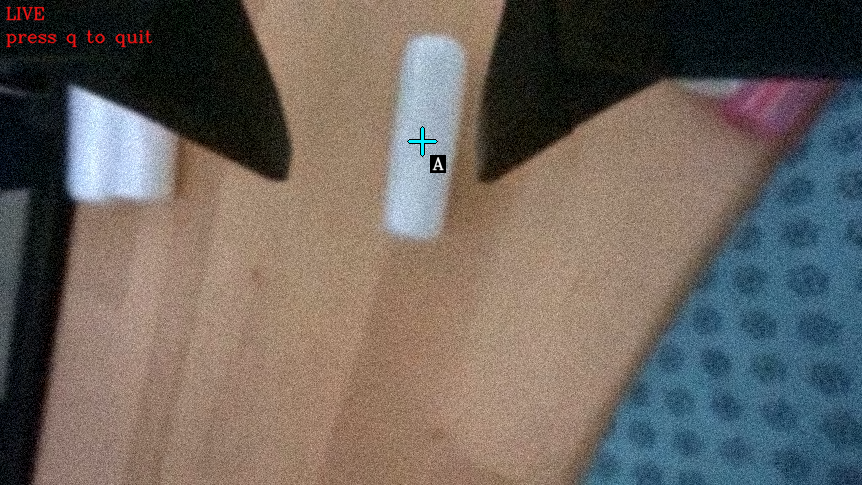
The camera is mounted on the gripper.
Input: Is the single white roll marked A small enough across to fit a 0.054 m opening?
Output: yes
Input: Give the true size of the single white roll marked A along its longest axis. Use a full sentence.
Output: Judging from the image, the single white roll marked A is about 0.085 m long.
